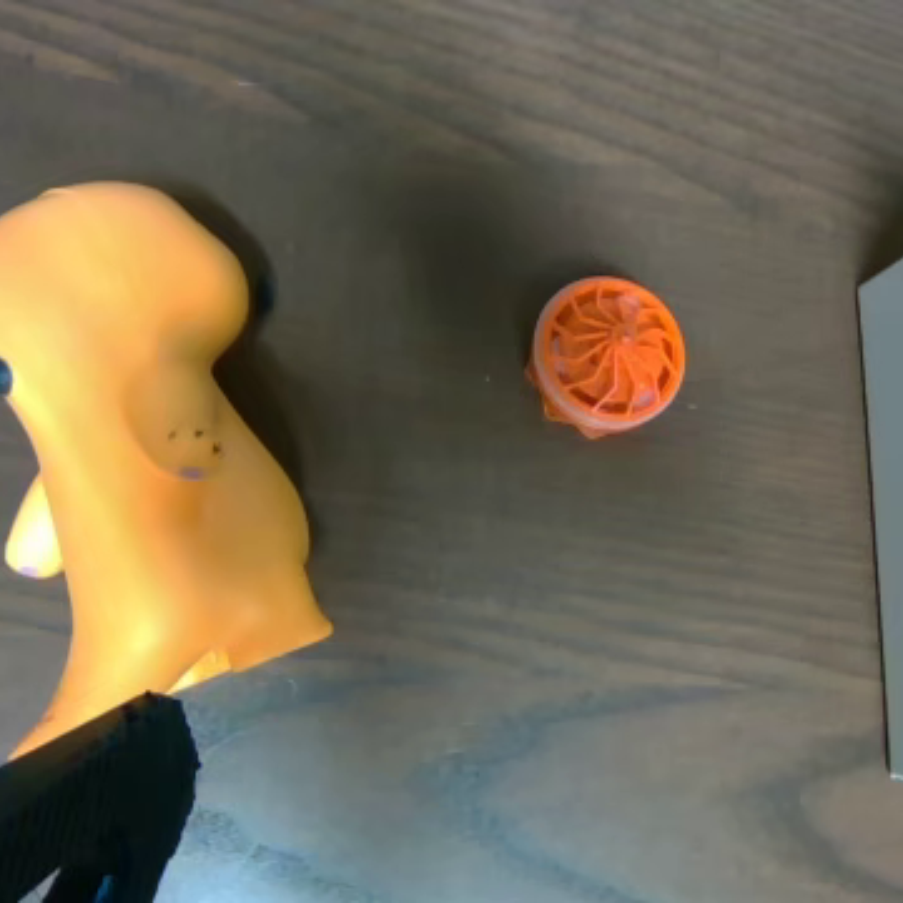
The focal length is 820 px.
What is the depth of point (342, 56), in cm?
29.2
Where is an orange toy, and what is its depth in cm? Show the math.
Position in the image: (605, 367)
Endpoints: (537, 323), (676, 392)
Size in the image = √((676 − 537)² + (392 − 323)²) = 155 px
Physical size ≈ 5.1 cm
Depth = focal length × physical size / size in the image = 820 × 5.1 / 155 = 27.0 cm
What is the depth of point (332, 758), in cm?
24.7
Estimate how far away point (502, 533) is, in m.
0.273
